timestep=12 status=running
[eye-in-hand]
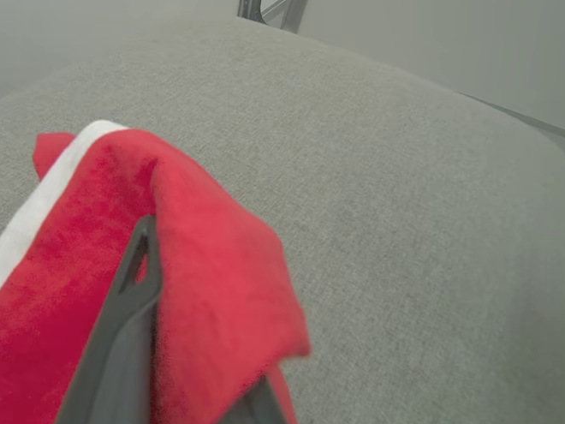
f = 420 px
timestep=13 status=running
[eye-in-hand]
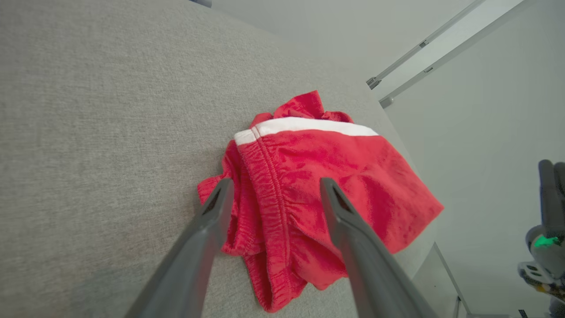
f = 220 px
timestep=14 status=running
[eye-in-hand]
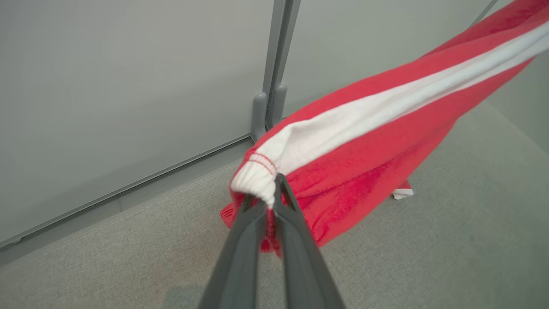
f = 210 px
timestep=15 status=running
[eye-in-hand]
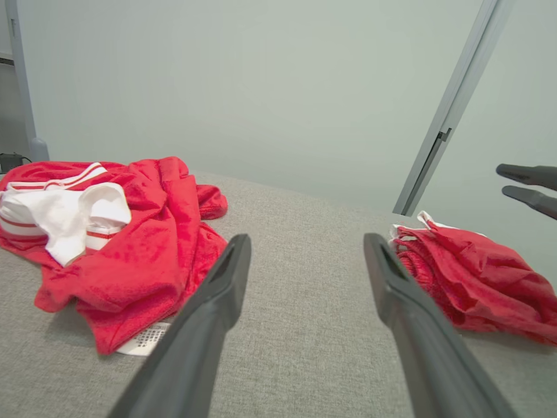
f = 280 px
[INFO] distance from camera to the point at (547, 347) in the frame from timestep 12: 288mm
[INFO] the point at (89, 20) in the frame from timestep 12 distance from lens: 695mm
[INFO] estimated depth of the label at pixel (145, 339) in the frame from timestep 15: 198mm
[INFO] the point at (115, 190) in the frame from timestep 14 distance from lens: 420mm
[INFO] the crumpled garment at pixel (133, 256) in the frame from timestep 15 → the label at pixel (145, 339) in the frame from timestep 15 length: 58mm
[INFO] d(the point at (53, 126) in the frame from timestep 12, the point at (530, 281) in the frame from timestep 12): 362mm
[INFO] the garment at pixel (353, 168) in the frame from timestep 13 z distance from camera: 169mm
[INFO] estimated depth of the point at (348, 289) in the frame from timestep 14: 248mm
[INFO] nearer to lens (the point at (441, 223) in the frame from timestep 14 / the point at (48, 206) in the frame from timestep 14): the point at (441, 223) in the frame from timestep 14
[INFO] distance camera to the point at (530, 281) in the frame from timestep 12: 321mm
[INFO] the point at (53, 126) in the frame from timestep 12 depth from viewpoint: 307mm
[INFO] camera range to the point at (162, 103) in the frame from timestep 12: 359mm
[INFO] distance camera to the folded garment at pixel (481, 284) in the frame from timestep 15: 242mm
